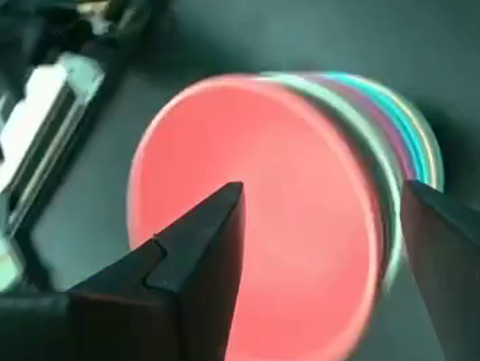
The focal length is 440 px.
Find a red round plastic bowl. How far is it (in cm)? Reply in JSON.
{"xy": [237, 130], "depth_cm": 23.7}
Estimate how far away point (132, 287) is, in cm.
5.8
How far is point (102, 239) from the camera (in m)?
0.60
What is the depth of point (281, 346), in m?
0.21
